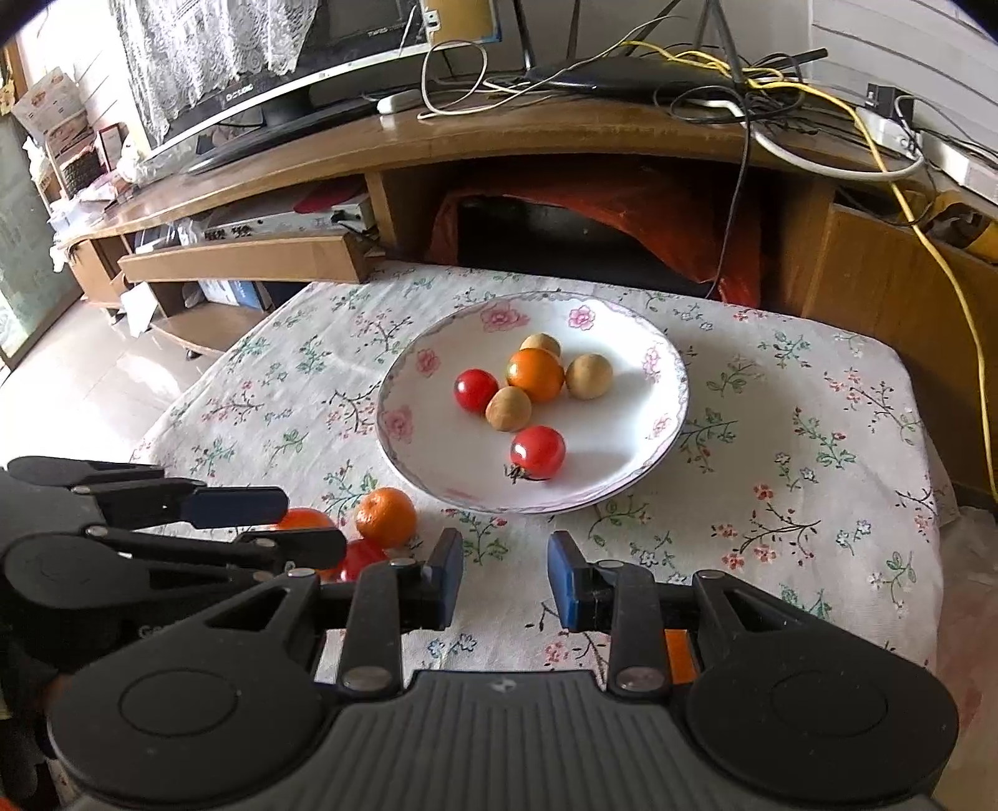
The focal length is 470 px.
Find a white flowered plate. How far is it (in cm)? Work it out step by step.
Position in the image: (445, 448)
Endpoints: (377, 402), (687, 402)
Apparent size = 687 - 377 = 310 px
Physical size: about 18.3 cm
Distance = focal length * physical size / apparent size = 470 * 18.3 / 310 = 27.7 cm
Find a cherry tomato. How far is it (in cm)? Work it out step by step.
Position in the image: (476, 387)
Endpoints: (462, 408), (485, 371)
Apparent size = sqrt((485 - 462)^2 + (408 - 371)^2) = 44 px
Physical size: about 2.7 cm
Distance = focal length * physical size / apparent size = 470 * 2.7 / 44 = 28.8 cm
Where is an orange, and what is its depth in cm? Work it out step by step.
Position in the image: (386, 513)
Endpoints: (374, 541), (400, 491)
Apparent size = sqrt((400 - 374)^2 + (541 - 491)^2) = 56 px
Physical size: about 3.0 cm
Distance = focal length * physical size / apparent size = 470 * 3.0 / 56 = 25.2 cm
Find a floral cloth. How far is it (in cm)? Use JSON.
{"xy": [795, 480], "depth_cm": 22.9}
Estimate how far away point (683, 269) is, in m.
0.41
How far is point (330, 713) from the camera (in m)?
0.05
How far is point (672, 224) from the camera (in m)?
0.41
